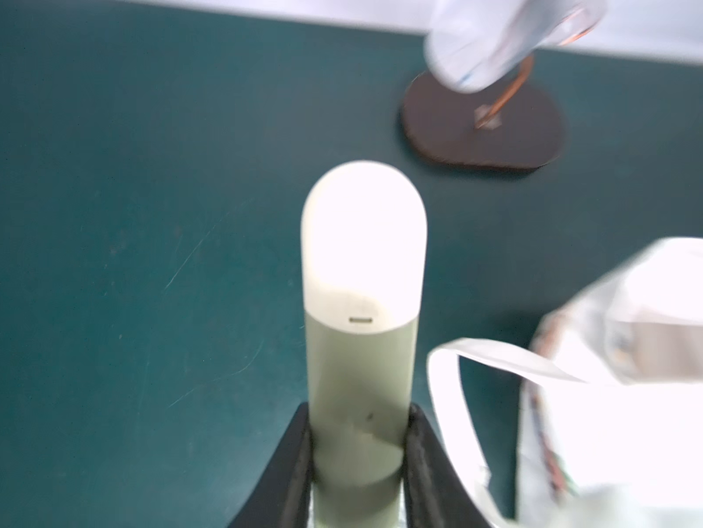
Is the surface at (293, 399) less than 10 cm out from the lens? no
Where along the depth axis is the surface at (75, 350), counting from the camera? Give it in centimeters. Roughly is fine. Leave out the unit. 29
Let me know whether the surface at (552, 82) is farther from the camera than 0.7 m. no
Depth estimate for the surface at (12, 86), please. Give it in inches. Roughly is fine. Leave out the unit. 13
